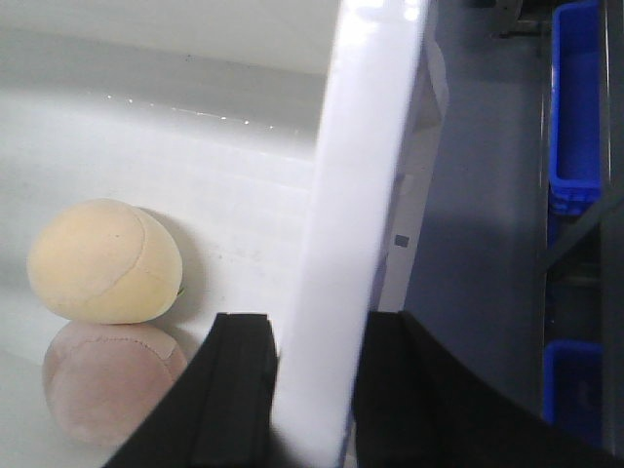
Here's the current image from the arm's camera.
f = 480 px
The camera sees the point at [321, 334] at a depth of 0.08m.
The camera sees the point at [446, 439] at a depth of 0.07m.
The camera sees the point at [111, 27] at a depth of 0.32m.
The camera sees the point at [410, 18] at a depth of 0.08m.
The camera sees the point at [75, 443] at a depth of 0.27m.
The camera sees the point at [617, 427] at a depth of 0.47m.
